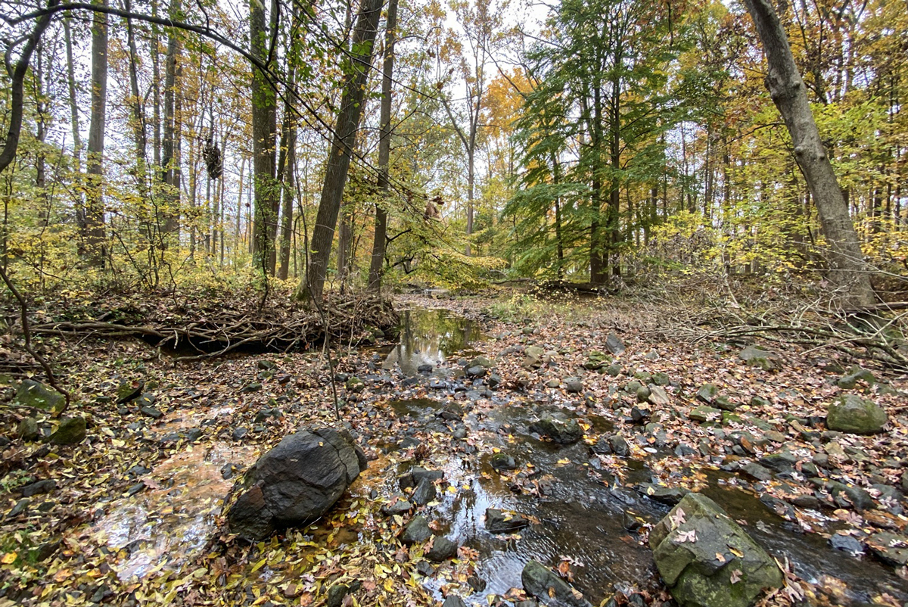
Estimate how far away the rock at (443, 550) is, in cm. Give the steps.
Edges: (425, 553), (457, 553)
Real size ≈ 25.4 cm
Size in the image = 457 − 425 = 32 px
Focal length ≈ 340 px
Depth = focal length × real size ÷ size in the image = 340 × 25.4 ÷ 32 = 269.9 cm
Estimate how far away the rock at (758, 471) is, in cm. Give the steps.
Edges: (741, 465), (772, 478)
Real size ≈ 33.8 cm
Size in the image = √((772 − 741)² + (478 − 465)²) = 34 px
Depth = focal length × real size ÷ size in the image = 340 × 33.8 ÷ 34 = 338.0 cm
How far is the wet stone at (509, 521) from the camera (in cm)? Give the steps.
Edges: (485, 519), (529, 523)
Real size ≈ 39.4 cm
Size in the image = √((529 − 485)² + (523 − 519)²) = 44 px
Depth = focal length × real size ÷ size in the image = 340 × 39.4 ÷ 44 = 304.5 cm
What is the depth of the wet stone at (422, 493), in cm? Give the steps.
Edges: (431, 480), (418, 505)
Real size ≈ 28.1 cm
Size in the image = √((431 − 418)² + (505 − 480)²) = 28 px
Depth = focal length × real size ÷ size in the image = 340 × 28.1 ÷ 28 = 341.2 cm
